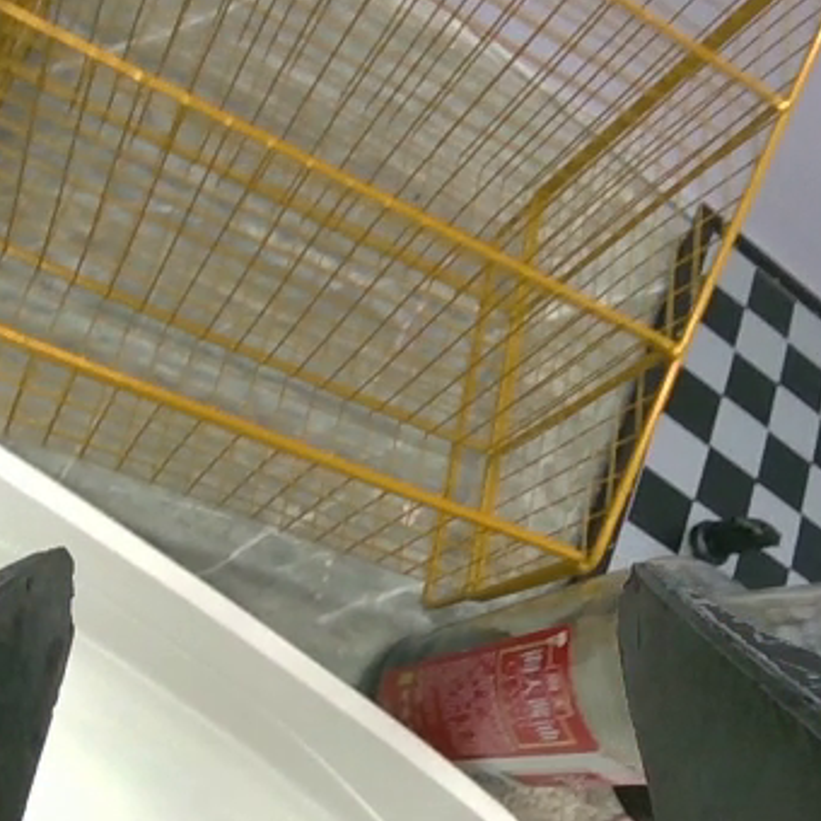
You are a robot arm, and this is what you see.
If the camera pans right, will the basket @ (187, 283) drift toward the middle of the frame?
Answer: no
If the image were rotated by four quarter turns, would the basket @ (187, 283) sit on the right or left?
Answer: left
